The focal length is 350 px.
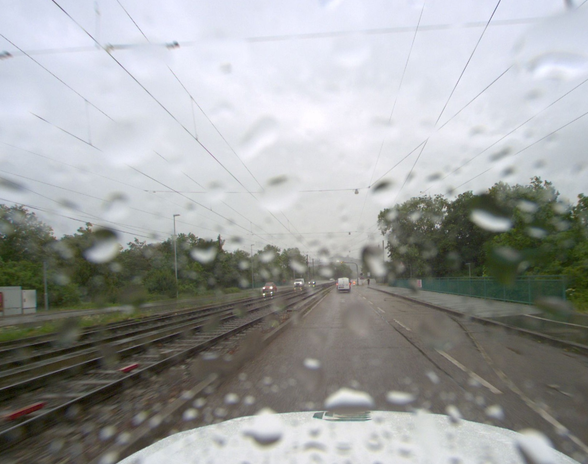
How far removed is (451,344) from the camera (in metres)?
7.54

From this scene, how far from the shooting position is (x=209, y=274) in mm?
48194

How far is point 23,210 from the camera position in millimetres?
52079

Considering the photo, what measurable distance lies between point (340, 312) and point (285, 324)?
5.65 meters

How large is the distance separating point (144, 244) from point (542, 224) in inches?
2570

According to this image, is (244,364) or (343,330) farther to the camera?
(343,330)

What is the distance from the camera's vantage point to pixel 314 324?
1170 centimetres

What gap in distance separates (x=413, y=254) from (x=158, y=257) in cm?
4665

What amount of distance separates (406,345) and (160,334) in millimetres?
7358

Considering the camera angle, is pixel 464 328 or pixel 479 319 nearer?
pixel 464 328

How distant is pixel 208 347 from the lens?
8.36 metres

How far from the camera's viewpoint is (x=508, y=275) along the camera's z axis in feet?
52.6

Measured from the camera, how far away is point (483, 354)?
6296mm

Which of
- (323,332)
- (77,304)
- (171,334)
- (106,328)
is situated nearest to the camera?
(323,332)

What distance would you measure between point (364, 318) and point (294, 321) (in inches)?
108

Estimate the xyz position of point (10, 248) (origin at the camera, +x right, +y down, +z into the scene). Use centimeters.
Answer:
(-3620, 243, 5080)

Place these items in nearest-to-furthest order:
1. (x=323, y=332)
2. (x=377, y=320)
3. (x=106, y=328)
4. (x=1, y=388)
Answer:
(x=1, y=388), (x=323, y=332), (x=377, y=320), (x=106, y=328)

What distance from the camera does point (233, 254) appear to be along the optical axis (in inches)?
2855

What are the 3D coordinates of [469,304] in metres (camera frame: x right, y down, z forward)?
(8.65, 3.48, 16.03)

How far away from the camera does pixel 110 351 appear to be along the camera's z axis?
28.6 ft

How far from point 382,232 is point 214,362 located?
223 ft

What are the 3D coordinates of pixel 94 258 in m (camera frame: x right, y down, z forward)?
(-21.98, 3.22, 42.65)
